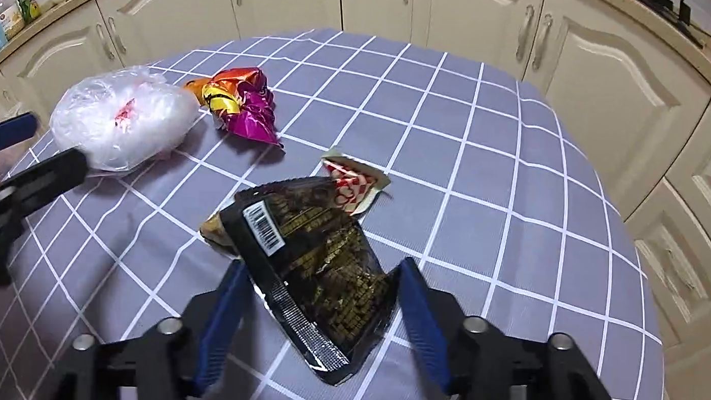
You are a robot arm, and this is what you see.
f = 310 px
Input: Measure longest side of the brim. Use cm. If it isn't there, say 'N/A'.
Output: N/A
Input: At which pixel can you see a black wrapper, and how far away, in cm? If it isn't there, say 'N/A'.
Output: column 315, row 274, 10.5 cm
